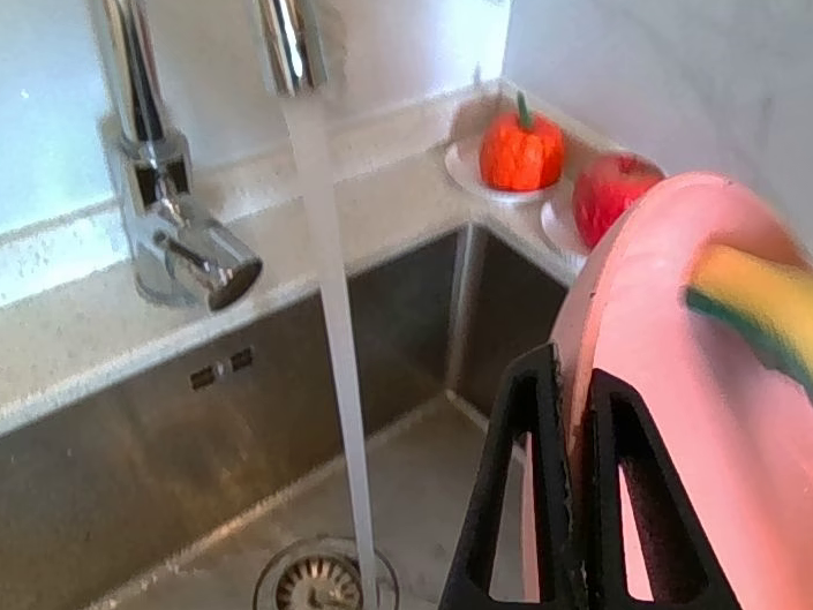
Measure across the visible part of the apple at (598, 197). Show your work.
True size ~ 7.2 cm
Opposite edges: (575, 220), (640, 157)
Size in pixels = sqrt((640 - 575)**2 + (220 - 157)**2) = 91 px
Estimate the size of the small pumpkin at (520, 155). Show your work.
True size ~ 7.6 cm
Opposite edges: (493, 187), (550, 121)
Size in pixels = sqrt((550 - 493)**2 + (187 - 121)**2) = 87 px
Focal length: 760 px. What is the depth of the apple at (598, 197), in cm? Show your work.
Distance from the camera = focal length * true size / size in pixels = 760 * 7.2 / 91 = 60.1 cm
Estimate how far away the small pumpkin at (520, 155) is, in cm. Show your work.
Distance from the camera = focal length * true size / size in pixels = 760 * 7.6 / 87 = 66.4 cm
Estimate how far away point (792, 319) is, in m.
0.192
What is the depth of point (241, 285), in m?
0.486
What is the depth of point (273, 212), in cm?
61.1
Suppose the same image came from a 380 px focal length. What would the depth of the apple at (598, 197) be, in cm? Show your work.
Distance from the camera = focal length * true size / size in pixels = 380 * 7.2 / 91 = 30.1 cm
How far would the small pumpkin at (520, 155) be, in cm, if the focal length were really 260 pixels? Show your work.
Distance from the camera = focal length * true size / size in pixels = 260 * 7.6 / 87 = 22.7 cm
